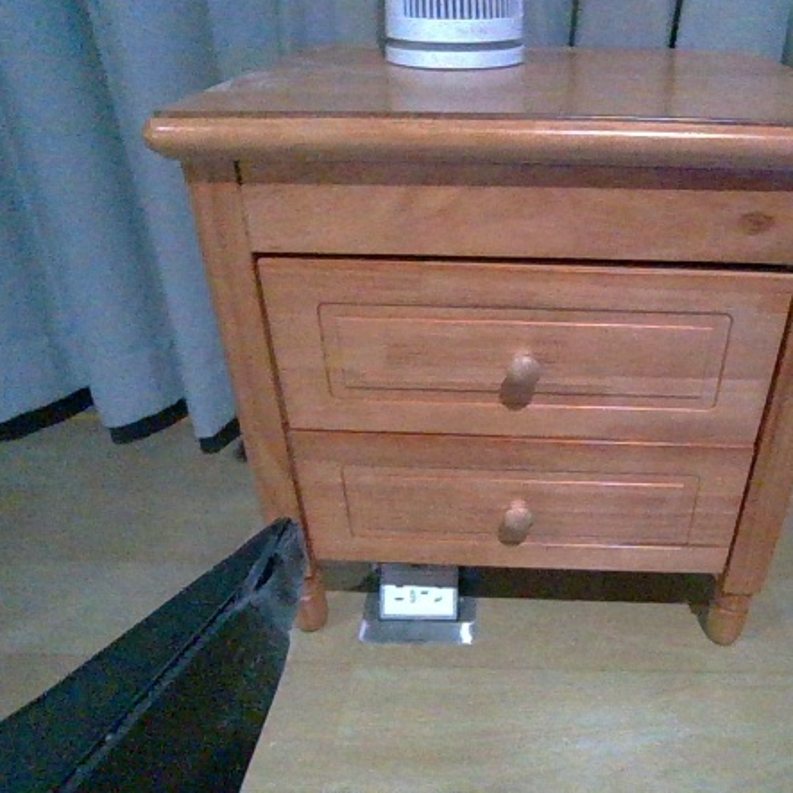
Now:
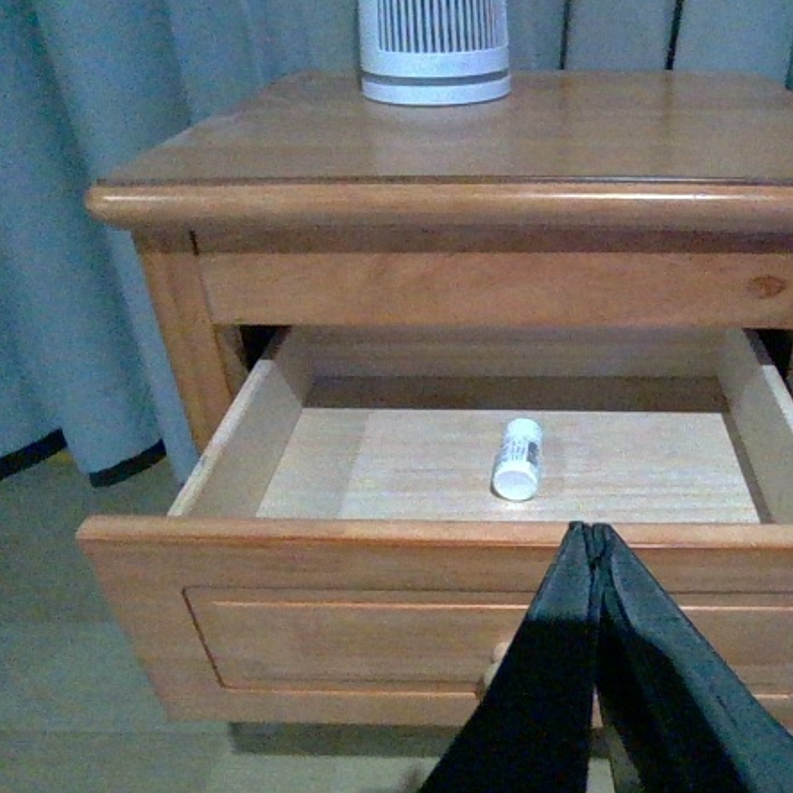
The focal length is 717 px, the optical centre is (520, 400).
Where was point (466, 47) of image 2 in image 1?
[484, 15]
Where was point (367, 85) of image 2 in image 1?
[391, 50]
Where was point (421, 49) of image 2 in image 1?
[442, 16]
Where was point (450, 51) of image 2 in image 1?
[469, 18]
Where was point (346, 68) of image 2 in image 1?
[369, 41]
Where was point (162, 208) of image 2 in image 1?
[212, 138]
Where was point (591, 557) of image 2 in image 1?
on the gripper
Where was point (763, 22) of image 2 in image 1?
[759, 5]
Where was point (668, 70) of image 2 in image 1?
[670, 48]
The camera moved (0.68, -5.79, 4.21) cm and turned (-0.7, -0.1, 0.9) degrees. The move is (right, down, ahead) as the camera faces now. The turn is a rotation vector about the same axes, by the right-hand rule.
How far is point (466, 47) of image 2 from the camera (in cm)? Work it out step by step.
In image 1: (484, 15)
Lens distortion: small
Corrected for the turn = (484, 15) rotated by (0.7, 0.1, -0.9) degrees = (479, 4)
Shift in y = 4 − 47 = -43 px
Pixels from centre = 4 − 400 = -396 px
Depth = (focal length × move down − pixels from centre × move ahead) / shift = (717 × (-5.79) − (-396) × 4.21) / (-43) = (-4151.43 − (-1667.16)) / (-43) = -2484.27 / (-43) = 57.8 cm
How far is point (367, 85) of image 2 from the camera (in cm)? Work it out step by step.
In image 1: (391, 50)
Lens distortion: small
Corrected for the turn = (391, 50) rotated by (0.7, 0.1, -0.9) degrees = (386, 41)
Shift in y = 41 − 85 = -44 px
Pixels from centre = 41 − 400 = -359 px
Depth = (focal length × move down − pixels from centre × move ahead) / shift = (717 × (-5.79) − (-359) × 4.21) / (-44) = (-4151.43 − (-1511.39)) / (-44) = -2640.04 / (-44) = 60.0 cm
